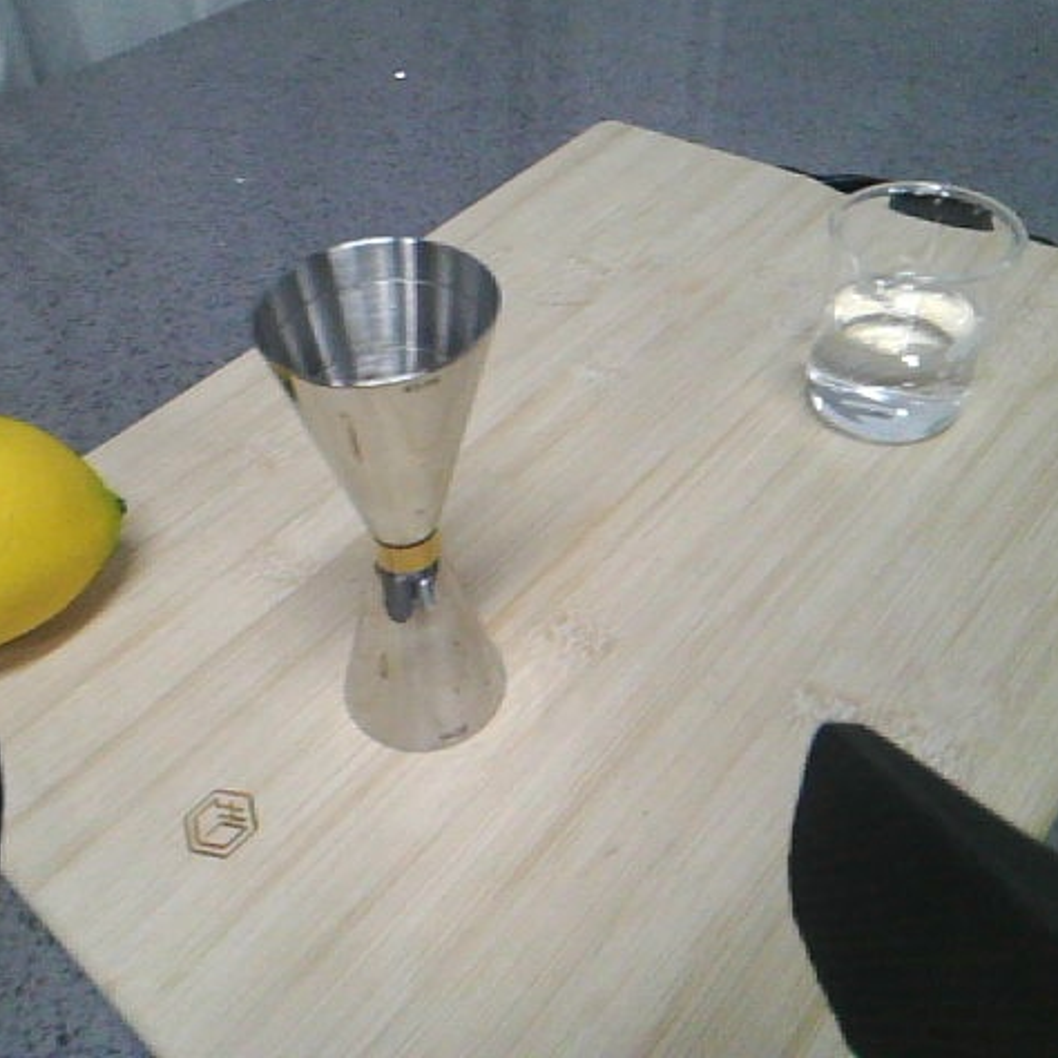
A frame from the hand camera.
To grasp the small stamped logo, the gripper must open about 0.7 in.
